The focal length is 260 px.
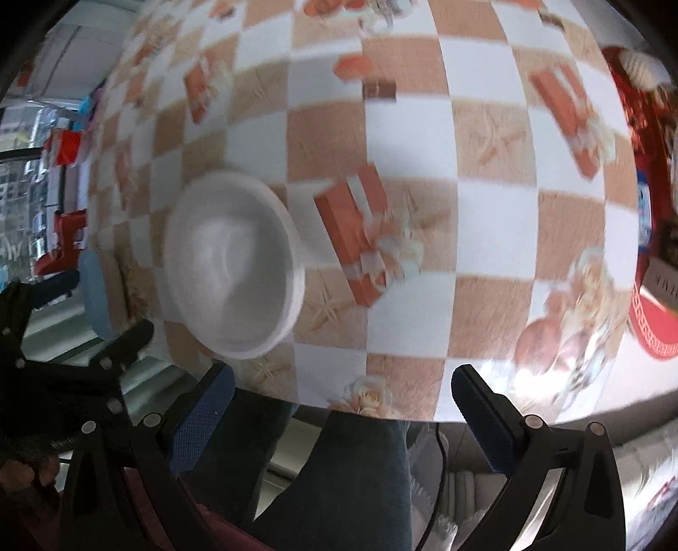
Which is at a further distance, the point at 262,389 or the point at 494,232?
the point at 262,389

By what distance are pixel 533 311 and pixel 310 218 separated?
0.570 ft

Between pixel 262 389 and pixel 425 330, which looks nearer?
pixel 425 330

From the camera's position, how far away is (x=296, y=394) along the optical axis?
0.234m

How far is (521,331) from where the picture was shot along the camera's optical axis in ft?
0.500

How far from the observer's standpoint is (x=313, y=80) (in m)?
0.150

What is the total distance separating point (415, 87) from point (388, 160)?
59mm

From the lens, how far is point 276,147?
0.175m

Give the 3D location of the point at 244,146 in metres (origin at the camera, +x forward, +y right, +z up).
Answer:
(0.183, -0.078, 0.119)

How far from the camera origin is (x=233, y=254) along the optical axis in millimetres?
214

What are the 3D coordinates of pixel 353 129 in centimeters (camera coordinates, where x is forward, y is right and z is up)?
(15.4, 1.0, 10.9)

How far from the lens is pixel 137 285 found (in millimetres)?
294

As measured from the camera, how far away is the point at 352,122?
0.499 feet

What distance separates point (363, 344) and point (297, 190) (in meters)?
0.124

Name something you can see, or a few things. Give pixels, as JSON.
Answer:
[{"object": "red tray", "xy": [653, 331]}]

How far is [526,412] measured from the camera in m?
0.163

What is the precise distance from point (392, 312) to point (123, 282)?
401 mm
